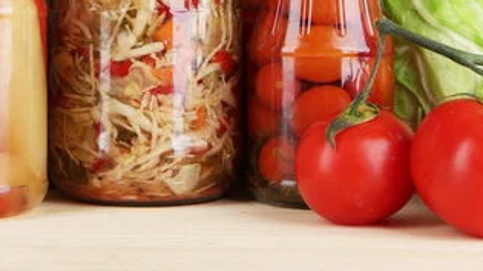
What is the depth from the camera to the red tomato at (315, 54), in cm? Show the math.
Edges: (318, 25), (318, 83)
Physical size parallel to the image plane ~ 2.6 cm
Size in pixels = 83 - 25 = 58 px
Focal length ~ 2030 px
Depth = focal length * physical size / size in pixels = 2030 * 2.6 / 58 = 91.0 cm
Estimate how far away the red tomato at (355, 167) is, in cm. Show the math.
Edges: (295, 167), (410, 167)
Physical size parallel to the image plane ~ 5.0 cm
Size in pixels = 410 - 295 = 115 px
Depth = focal length * physical size / size in pixels = 2030 * 5.0 / 115 = 88.3 cm
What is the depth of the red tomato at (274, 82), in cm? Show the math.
Edges: (254, 85), (300, 85)
Physical size parallel to the image plane ~ 2.1 cm
Size in pixels = 300 - 254 = 46 px
Depth = focal length * physical size / size in pixels = 2030 * 2.1 / 46 = 92.7 cm
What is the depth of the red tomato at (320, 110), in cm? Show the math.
Edges: (293, 129), (350, 95)
Physical size parallel to the image plane ~ 3.0 cm
Size in pixels = sqrt((350 - 293)**2 + (129 - 95)**2) = 66 px
Depth = focal length * physical size / size in pixels = 2030 * 3.0 / 66 = 92.3 cm
